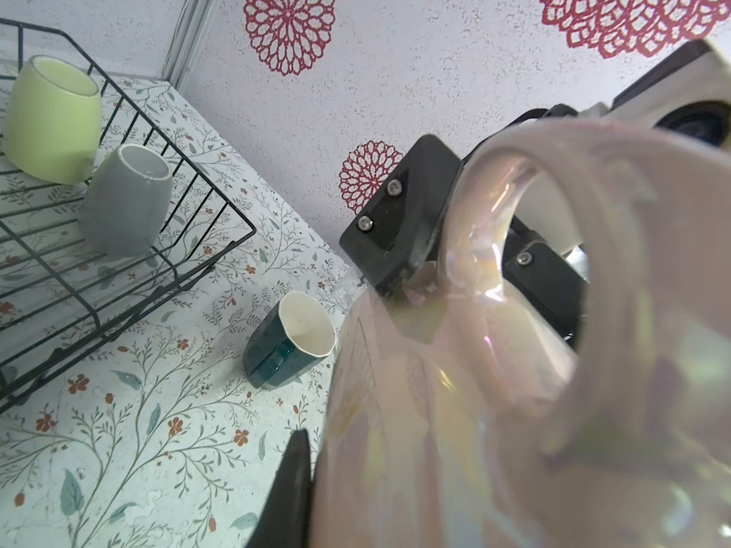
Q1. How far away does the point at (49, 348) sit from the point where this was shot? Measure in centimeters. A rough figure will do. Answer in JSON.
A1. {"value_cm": 25}

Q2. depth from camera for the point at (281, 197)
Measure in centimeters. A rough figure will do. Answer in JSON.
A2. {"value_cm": 72}

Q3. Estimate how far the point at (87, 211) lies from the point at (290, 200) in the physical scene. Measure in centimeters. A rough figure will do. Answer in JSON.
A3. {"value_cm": 52}

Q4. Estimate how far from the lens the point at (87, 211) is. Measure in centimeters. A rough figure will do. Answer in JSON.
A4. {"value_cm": 30}

